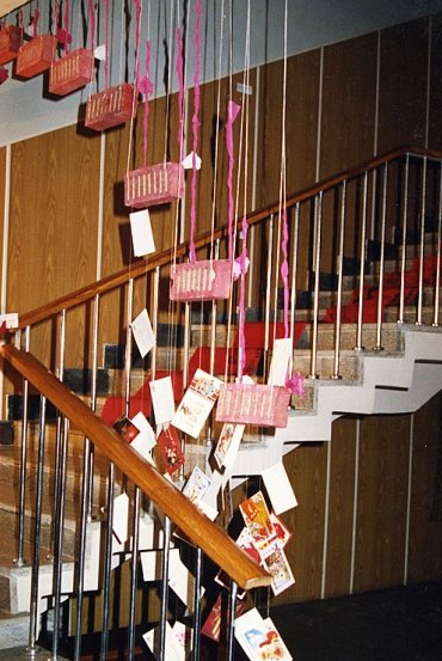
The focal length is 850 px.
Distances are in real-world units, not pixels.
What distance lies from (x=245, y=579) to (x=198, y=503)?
1.01 metres

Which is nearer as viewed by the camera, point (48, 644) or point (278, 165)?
point (48, 644)

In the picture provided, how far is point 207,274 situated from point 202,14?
253cm

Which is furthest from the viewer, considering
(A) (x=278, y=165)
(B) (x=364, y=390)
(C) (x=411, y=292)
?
(A) (x=278, y=165)

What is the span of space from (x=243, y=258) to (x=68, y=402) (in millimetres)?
815

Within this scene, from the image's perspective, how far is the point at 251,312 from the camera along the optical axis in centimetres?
567

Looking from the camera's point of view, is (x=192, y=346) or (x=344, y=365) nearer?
(x=344, y=365)

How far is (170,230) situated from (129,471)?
314 cm

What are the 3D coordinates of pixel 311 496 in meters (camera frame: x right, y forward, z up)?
(0.64, 6.02, -1.18)

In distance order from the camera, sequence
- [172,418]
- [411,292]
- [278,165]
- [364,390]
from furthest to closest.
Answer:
[278,165], [411,292], [364,390], [172,418]

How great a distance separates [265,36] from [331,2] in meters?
0.55

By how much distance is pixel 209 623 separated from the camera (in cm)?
320

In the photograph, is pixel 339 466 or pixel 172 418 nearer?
pixel 172 418

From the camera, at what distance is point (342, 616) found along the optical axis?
5.64m

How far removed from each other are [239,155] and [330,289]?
4.65ft

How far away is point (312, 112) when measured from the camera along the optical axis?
633 cm

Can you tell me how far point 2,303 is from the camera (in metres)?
4.67

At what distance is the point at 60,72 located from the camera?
139 inches

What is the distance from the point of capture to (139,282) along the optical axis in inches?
206

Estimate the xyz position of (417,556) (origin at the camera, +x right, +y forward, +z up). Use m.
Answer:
(1.56, 6.68, -1.79)

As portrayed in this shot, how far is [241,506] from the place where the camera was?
3197 mm

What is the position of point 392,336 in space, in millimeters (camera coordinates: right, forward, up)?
(775, 3857, -28)

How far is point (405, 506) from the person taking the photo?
6.64m
